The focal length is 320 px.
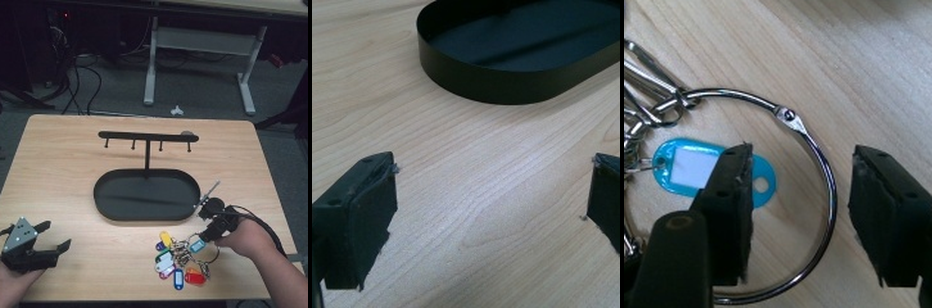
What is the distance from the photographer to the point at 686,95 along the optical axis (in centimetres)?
12.3

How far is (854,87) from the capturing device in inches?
4.97

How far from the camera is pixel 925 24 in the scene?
12.2 cm

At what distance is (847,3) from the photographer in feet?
0.40

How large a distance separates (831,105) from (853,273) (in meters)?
0.07

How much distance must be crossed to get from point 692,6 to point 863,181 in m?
0.09

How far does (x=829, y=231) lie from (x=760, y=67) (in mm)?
71

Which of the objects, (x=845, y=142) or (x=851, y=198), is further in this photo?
(x=845, y=142)

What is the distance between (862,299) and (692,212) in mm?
96

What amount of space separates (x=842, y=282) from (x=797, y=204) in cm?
3.9

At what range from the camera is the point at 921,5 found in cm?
12.2

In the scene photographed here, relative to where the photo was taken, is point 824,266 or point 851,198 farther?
point 824,266

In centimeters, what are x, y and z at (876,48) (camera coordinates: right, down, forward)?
(3.8, -4.1, 12.4)

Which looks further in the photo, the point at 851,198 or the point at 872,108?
the point at 872,108

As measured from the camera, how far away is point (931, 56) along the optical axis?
124mm

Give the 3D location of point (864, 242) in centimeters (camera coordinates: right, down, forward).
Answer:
(2.4, 2.4, 8.8)

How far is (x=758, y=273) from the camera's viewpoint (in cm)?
13.4

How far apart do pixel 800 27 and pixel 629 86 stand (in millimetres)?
70

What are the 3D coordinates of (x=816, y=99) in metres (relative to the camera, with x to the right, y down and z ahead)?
(0.015, -0.021, 0.127)

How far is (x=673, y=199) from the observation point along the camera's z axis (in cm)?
13.0

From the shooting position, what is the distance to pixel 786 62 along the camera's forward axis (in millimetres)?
125
